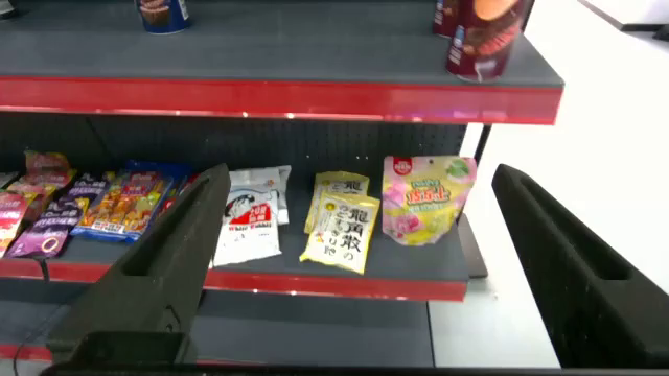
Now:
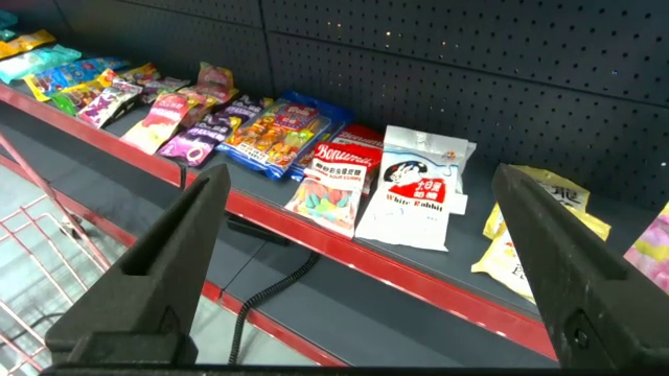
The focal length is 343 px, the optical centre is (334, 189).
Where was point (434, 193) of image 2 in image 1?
[262, 215]
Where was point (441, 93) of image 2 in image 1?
[252, 136]
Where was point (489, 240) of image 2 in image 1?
[308, 235]
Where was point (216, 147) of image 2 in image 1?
[71, 232]
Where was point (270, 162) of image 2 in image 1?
[127, 230]
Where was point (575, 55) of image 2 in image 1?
hidden
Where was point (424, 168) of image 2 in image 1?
[252, 198]
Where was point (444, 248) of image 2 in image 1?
[279, 251]
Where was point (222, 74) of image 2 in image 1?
[53, 158]
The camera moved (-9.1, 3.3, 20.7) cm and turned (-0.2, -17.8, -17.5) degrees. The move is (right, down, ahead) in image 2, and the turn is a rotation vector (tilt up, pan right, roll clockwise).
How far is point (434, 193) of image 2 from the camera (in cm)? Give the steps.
In image 1: (262, 215)
Lens distortion: small
Corrected for the turn = (262, 215) rotated by (0.2, 17.8, 17.5) degrees = (364, 207)
Shift in x = 364 - 434 = -70 px
Pixels from centre = 364 - 334 = 30 px
Depth = (focal length * move right - pixels from centre * move ahead) / shift = (343 * (-9.1) - 30 * 20.7) / (-70) = (-3121.3 - 621) / (-70) = -3742.3 / (-70) = 53.5 cm
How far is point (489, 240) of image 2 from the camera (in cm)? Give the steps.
In image 1: (308, 235)
Lens distortion: small
Corrected for the turn = (308, 235) rotated by (0.2, 17.8, 17.5) degrees = (401, 241)
Shift in x = 401 - 489 = -88 px
Pixels from centre = 401 - 334 = 67 px
Depth = (focal length * move right - pixels from centre * move ahead) / shift = (343 * (-9.1) - 67 * 20.7) / (-88) = (-3121.3 - 1386.9) / (-88) = -4508.2 / (-88) = 51.2 cm
